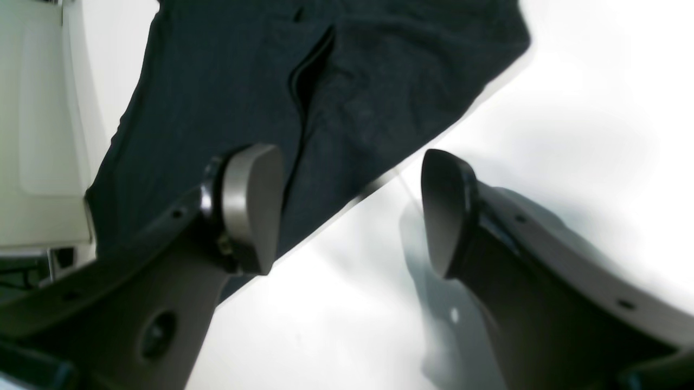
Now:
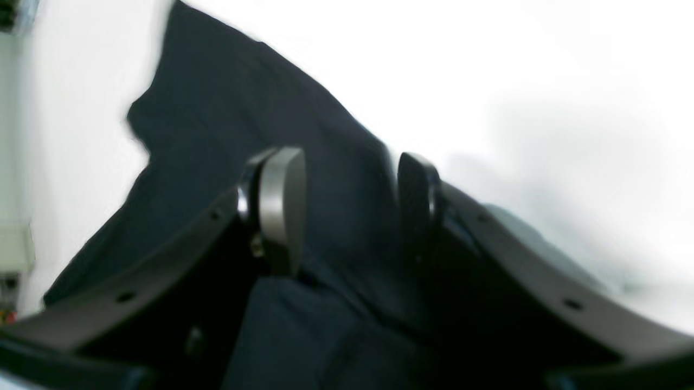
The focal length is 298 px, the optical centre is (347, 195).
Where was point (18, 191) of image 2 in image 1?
[74, 164]
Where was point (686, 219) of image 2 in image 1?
out of view
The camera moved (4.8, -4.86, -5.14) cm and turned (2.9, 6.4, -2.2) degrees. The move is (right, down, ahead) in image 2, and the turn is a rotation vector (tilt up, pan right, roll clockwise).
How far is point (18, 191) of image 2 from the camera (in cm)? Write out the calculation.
Same point in image 1: (74, 164)
Lens distortion: too large to triangulate
Depth ≈ 59.1 cm
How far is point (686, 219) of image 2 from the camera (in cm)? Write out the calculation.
Same point in image 1: out of view, so can't triangulate
Depth ≈ 13.3 cm
